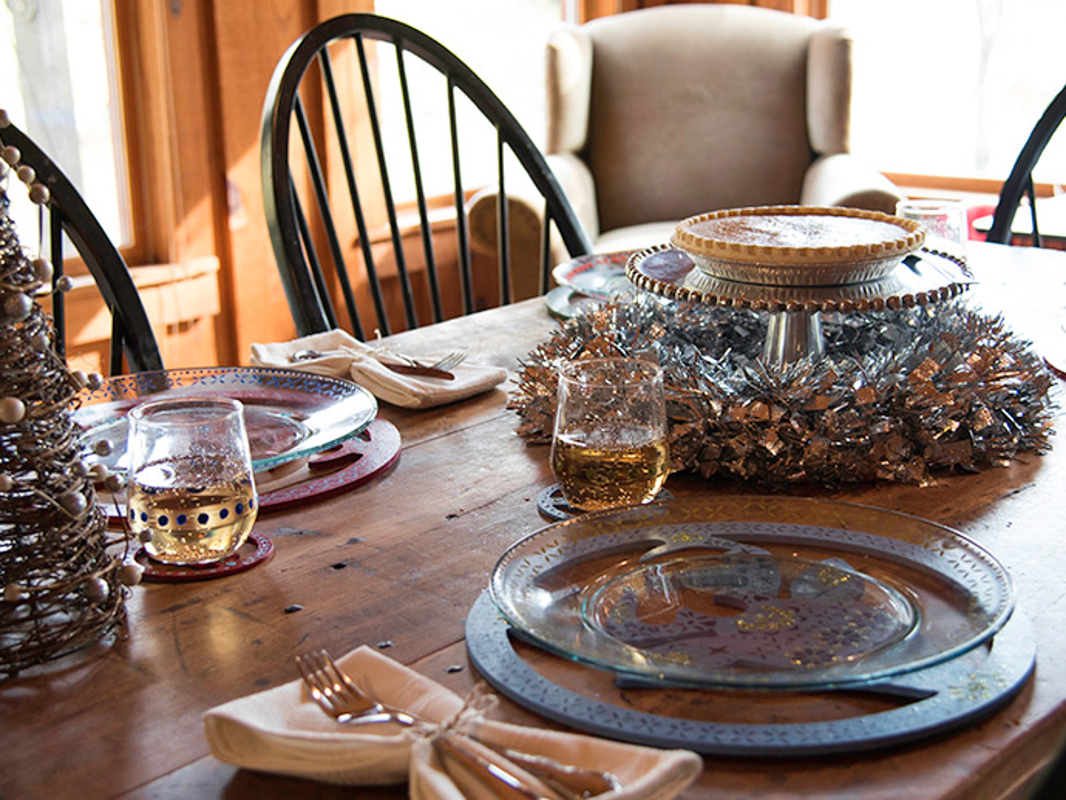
depth of the folded napkin at x=376, y=371
around 5.6 ft
Which is bigger in real life, the glass cake stand or the silver tinsel wreath?
the silver tinsel wreath
What's the biggest dimension of the golden pie crust?
around 0.7 ft
Q: distance between the folded napkin at x=376, y=371 and the glass cake stand at x=799, y=300?
around 1.4 ft
What distance separates the golden pie crust at x=797, y=243 from the silver tinsel wreath at x=818, y=402?
around 0.5 ft
